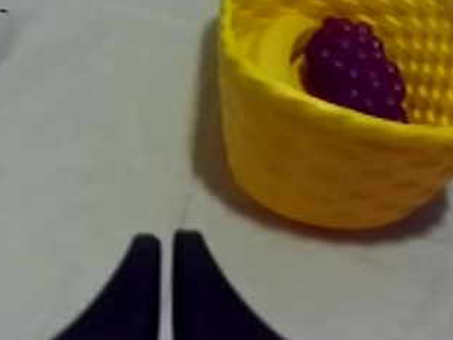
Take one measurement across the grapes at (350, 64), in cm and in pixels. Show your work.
Physical span: about 7.3 cm
Opposite edges: (305, 53), (401, 77)
Span in pixels = sqrt((401 - 305)^2 + (77 - 53)^2) = 99 px
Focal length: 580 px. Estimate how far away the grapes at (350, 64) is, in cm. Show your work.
Distance = focal length * physical span / span in pixels = 580 * 7.3 / 99 = 42.8 cm
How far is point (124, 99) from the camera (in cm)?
39.2
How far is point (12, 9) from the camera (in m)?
0.446
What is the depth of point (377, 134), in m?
0.260
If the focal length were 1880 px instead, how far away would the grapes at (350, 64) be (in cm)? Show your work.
Distance = focal length * physical span / span in pixels = 1880 * 7.3 / 99 = 138.6 cm
